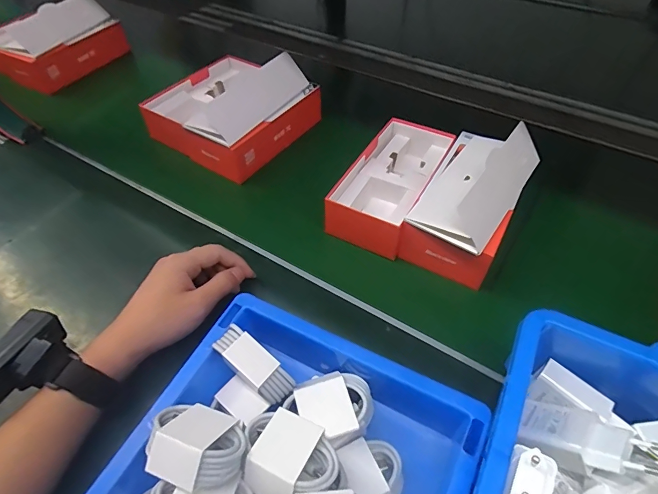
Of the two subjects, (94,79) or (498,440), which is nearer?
(498,440)

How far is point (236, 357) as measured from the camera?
29.7 cm

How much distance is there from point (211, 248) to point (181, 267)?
36 mm

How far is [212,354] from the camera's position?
31.6cm

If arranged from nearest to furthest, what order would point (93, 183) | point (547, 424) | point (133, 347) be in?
1. point (547, 424)
2. point (133, 347)
3. point (93, 183)

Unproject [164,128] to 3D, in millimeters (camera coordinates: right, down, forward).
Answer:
(-228, -165, 578)

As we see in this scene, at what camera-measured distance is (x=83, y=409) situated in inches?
12.90

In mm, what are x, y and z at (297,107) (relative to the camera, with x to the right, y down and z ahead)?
(-44, -193, 577)

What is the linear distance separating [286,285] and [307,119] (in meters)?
0.280

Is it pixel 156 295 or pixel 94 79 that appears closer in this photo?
pixel 156 295

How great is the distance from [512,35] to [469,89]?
568 millimetres

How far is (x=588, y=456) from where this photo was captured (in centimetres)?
25.1

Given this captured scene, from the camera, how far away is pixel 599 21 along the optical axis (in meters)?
0.985

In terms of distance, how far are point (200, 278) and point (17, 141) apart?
0.425m

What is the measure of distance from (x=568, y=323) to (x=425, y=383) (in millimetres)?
106

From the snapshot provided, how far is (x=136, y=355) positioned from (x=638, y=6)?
1.234 metres

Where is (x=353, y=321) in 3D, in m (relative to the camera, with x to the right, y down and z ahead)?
(0.025, 0.073, 0.409)

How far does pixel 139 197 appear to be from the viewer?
1.721 ft

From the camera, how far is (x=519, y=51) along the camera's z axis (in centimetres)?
109.9

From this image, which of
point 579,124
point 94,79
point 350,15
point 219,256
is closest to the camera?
point 219,256

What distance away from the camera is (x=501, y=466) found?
0.232m

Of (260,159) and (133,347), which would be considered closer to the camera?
(133,347)

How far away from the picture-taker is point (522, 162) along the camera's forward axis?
444 millimetres
